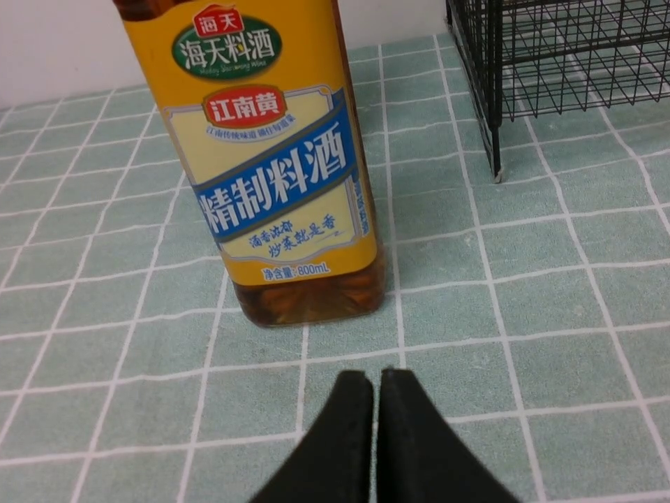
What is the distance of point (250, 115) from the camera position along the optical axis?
24.1cm

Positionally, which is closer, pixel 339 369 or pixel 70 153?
pixel 339 369

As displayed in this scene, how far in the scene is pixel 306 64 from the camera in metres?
0.228

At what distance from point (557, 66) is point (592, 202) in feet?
0.536

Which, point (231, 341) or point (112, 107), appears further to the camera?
point (112, 107)

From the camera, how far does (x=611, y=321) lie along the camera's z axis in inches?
11.39

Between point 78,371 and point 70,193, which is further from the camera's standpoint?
point 70,193

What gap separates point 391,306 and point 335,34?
0.473 feet

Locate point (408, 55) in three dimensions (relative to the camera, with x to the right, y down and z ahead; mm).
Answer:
(63, -167, 538)

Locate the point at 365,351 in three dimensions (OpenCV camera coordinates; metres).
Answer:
(0.015, 0.048, 0.303)

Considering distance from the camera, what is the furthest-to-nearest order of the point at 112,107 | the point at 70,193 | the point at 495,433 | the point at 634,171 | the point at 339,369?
the point at 112,107, the point at 70,193, the point at 634,171, the point at 339,369, the point at 495,433

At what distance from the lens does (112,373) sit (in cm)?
32.3

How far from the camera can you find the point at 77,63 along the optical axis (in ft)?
1.884

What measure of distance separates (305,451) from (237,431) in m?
0.208

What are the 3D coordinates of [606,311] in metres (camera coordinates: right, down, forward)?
(0.128, 0.029, 0.294)

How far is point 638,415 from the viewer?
0.251 m

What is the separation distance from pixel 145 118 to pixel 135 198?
0.118m

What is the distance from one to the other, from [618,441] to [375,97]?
326mm

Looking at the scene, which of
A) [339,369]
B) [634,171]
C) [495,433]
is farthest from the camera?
[634,171]

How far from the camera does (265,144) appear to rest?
0.819 feet

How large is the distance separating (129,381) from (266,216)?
0.115 metres

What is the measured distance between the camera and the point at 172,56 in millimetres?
225

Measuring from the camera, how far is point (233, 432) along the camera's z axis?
0.283 metres
